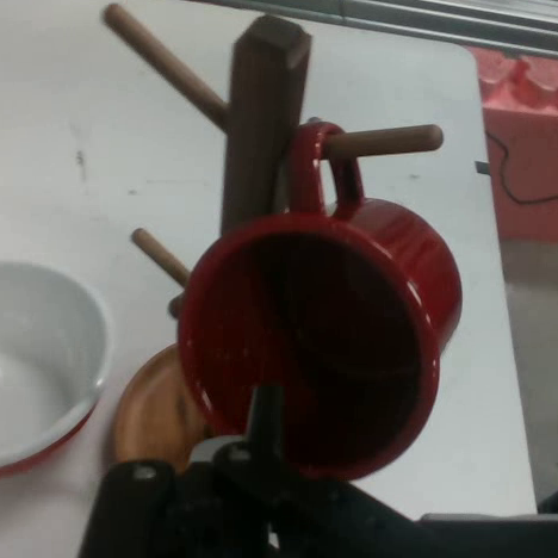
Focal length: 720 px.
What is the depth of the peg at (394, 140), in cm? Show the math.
Physical span ≈ 4.4 cm
Edge pixels: (325, 146), (443, 137)
Apparent span = √((443 − 325)² + (146 − 137)²) = 118 px
Depth = focal length × physical span / apparent span = 720 × 4.4 / 118 = 26.8 cm
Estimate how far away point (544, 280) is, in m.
1.417
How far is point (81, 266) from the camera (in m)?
0.580
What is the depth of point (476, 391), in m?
0.557
